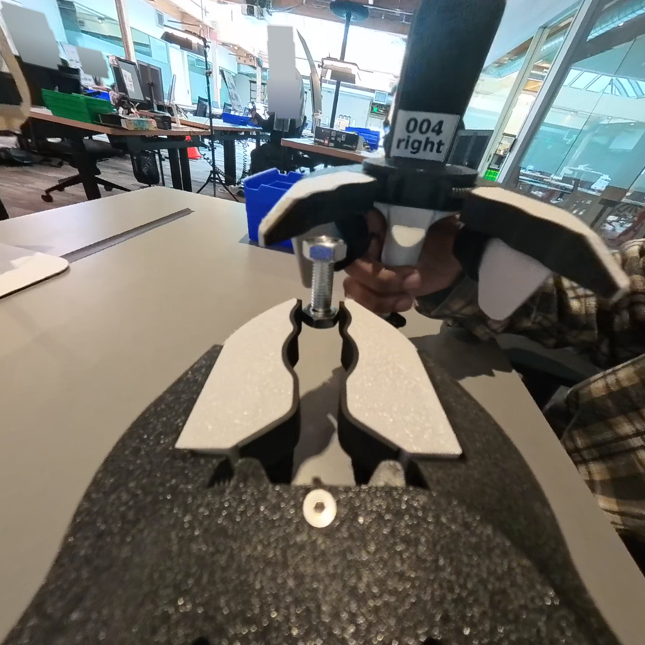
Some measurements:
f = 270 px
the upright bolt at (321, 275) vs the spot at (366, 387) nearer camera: spot at (366, 387)
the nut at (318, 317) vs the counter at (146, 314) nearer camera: nut
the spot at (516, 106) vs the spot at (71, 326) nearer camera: spot at (71, 326)
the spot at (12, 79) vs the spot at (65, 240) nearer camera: spot at (12, 79)
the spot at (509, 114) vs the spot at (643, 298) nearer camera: spot at (643, 298)
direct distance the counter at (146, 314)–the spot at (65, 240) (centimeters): 24.2
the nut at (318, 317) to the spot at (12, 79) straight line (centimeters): 44.3
